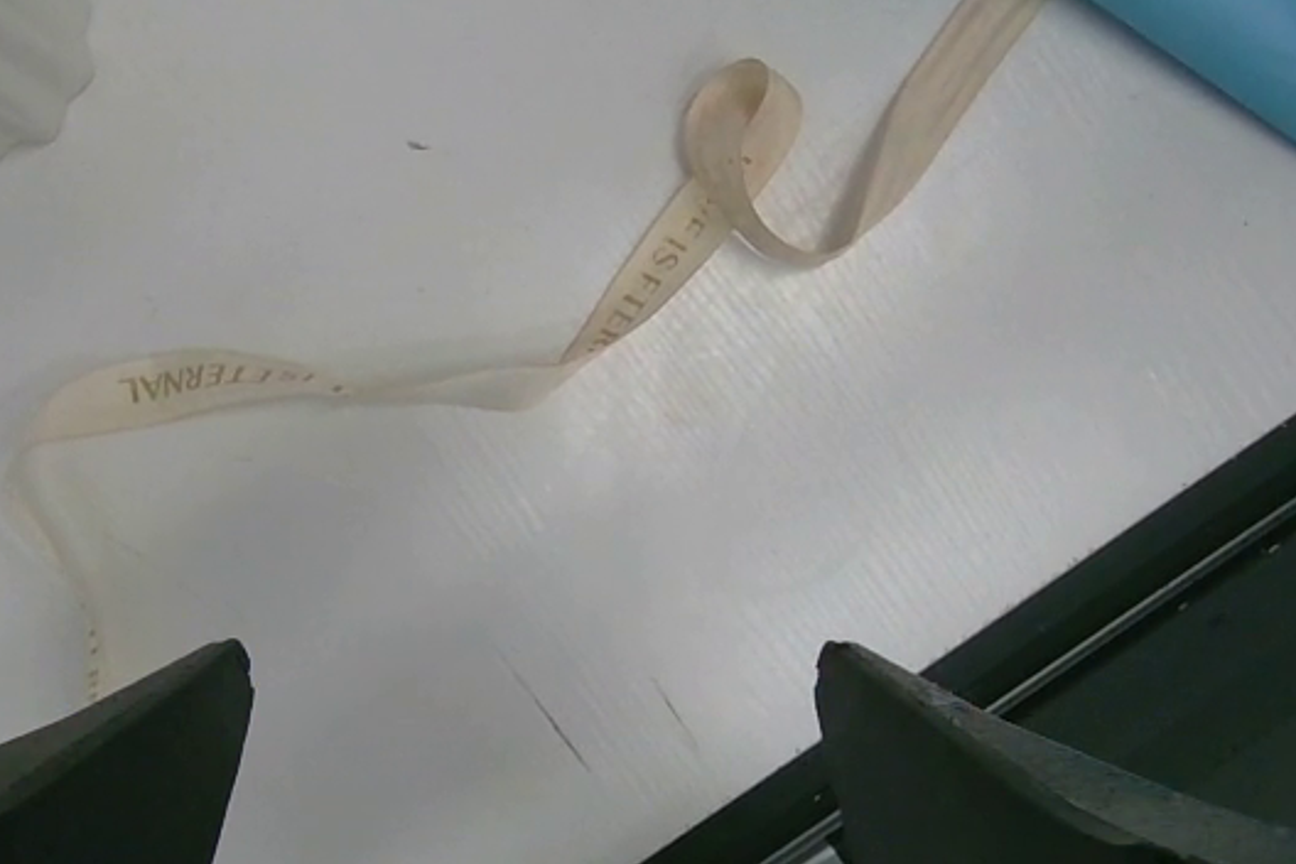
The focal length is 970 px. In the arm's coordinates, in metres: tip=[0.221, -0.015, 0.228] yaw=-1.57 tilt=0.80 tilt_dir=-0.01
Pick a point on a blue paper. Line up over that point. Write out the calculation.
Blue paper: at (1235, 13)
Spot straight below the gripper: (529, 554)
Gap right in the image ≈ 0.239 m
Gap up in the image ≈ 0.185 m
Image right, in the arm's axes = (cos(yaw), sin(yaw)) = (cos(-1.57), sin(-1.57)) = (0.001, -1.000)
Image up, in the arm's axes = (-sin(yaw), cos(yaw)) = (1.000, 0.001)
Move = gap right × image right + gap up × image up = 0.239 × (0.001, -1.000) + 0.185 × (1.000, 0.001) = (0.185, -0.239) m
Goal = tip + move = (0.221, -0.015) + (0.185, -0.239) = (0.406, -0.254) m
Length of the move = √(0.185² + (-0.239)²) = 0.302 m
Already lined up (within 0.02 m)? 0.302 ≥ 0.02, so no
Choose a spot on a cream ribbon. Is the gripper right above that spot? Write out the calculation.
Cream ribbon: at (744, 111)
Spot straight below the gripper: (529, 554)
Gap right in the image ≈ 0.077 m
Gap up in the image ≈ 0.159 m
Image right, in the arm's axes = (cos(yaw), sin(yaw)) = (cos(-1.57), sin(-1.57)) = (0.001, -1.000)
Image up, in the arm's axes = (-sin(yaw), cos(yaw)) = (1.000, 0.001)
Move = gap right × image right + gap up × image up = 0.077 × (0.001, -1.000) + 0.159 × (1.000, 0.001) = (0.159, -0.077) m
Goal = tip + move = (0.221, -0.015) + (0.159, -0.077) = (0.380, -0.092) m
Length of the move = √(0.159² + (-0.077)²) = 0.177 m
Lined up (within 0.02 m)? 0.177 ≥ 0.02, so no
